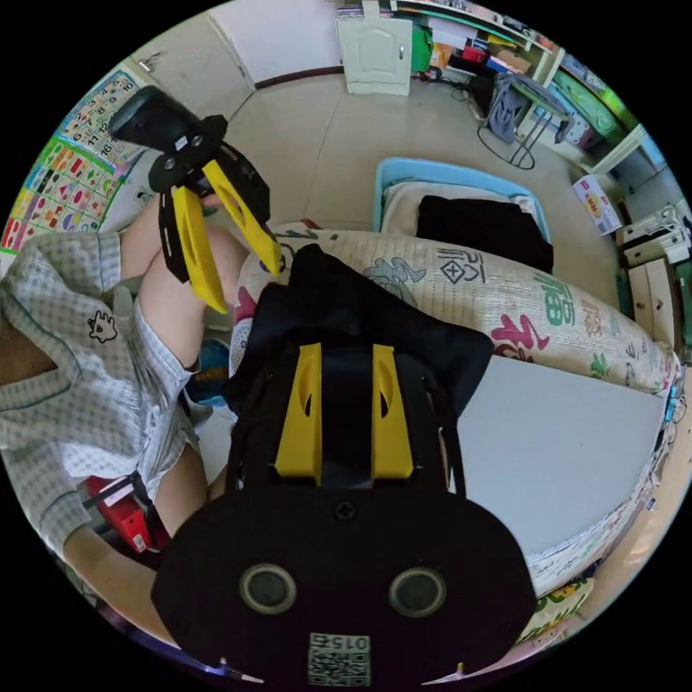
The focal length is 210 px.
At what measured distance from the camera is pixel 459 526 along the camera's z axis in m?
0.04

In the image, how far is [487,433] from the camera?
248mm

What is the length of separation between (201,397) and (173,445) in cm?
24.1

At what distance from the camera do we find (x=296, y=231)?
0.31m

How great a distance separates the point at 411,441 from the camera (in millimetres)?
67

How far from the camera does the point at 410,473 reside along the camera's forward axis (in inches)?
2.26

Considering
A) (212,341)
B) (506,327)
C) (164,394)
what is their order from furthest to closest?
1. (212,341)
2. (164,394)
3. (506,327)

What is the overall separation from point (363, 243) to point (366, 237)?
0.038 feet

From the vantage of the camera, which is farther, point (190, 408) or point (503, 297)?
point (190, 408)

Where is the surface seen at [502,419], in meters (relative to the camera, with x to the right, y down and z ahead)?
(0.234, 0.108, 0.247)

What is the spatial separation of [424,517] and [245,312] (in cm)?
31.0

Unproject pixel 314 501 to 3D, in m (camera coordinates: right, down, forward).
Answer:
(-0.009, 0.041, 0.045)

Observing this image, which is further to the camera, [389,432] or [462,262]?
[462,262]

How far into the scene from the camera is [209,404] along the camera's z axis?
0.70 meters

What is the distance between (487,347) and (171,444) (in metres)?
0.78

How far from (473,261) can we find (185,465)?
2.860 ft

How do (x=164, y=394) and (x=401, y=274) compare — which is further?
(x=164, y=394)

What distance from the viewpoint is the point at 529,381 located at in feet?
0.80

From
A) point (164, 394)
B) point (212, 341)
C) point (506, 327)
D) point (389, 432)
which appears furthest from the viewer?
point (212, 341)

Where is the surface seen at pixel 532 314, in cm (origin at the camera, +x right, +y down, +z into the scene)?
(29.3, -5.4, 24.7)

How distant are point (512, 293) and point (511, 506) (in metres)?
0.38

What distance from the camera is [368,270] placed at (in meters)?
0.29

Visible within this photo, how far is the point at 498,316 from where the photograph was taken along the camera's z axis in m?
0.25
